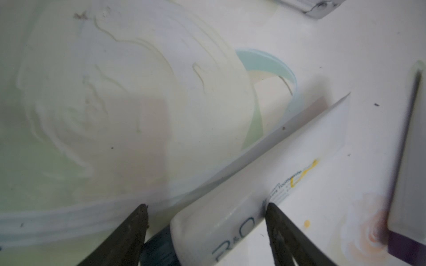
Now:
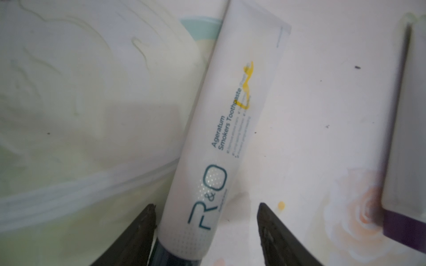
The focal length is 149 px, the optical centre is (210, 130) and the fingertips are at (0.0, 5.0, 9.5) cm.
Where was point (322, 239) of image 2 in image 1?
[338, 254]
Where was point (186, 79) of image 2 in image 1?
[237, 105]
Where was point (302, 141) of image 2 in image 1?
[328, 167]
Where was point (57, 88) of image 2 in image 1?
[123, 105]
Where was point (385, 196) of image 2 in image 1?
[391, 219]
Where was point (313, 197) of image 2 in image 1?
[333, 217]
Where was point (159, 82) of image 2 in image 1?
[214, 107]
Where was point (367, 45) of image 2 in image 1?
[385, 86]
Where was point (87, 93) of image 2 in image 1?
[150, 112]
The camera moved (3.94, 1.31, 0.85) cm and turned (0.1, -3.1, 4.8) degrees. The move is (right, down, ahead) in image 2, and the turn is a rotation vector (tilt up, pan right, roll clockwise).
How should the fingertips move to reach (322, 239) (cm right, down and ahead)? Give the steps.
In image 1: (338, 254)
Lens distortion: small
Corrected for the turn = (338, 254) rotated by (-0.1, 3.1, -4.8) degrees = (364, 249)
Shift in x = 364 - 322 = 42 px
Pixels from centre = 364 - 210 = 154 px
Depth = (focal length * move right - pixels from centre * move ahead) / shift = (149 * 3.94 - 154 * 0.85) / 42 = (587.06 - 130.9) / 42 = 456.16 / 42 = 10.9 cm
Right of the camera ~ 8.2 cm
Down from the camera ~ 7.5 cm
From the fingertips = (right, down, depth) - fingertips = (8.2, 7.5, 10.9) - (0.0, 5.0, 9.5) = (8.2, 2.5, 1.4) cm
Would closing now pinch that exact spot? no
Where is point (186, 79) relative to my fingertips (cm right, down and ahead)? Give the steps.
In image 1: (237, 105)
Lens distortion: small
Corrected for the turn = (237, 105) rotated by (-0.1, 3.1, -4.8) degrees = (243, 102)
Shift in x = 243 - 186 = 57 px
Pixels from centre = 243 - 210 = 33 px
Depth = (focal length * move right - pixels from centre * move ahead) / shift = (149 * 3.94 - 33 * 0.85) / 57 = (587.06 - 28.05) / 57 = 559.01 / 57 = 9.8 cm
Right of the camera ~ -1.5 cm
Down from the camera ~ -3.1 cm
From the fingertips = (right, down, depth) - fingertips = (-1.5, -3.1, 9.8) - (0.0, 5.0, 9.5) = (-1.5, -8.1, 0.3) cm
Would closing now pinch that exact spot? no
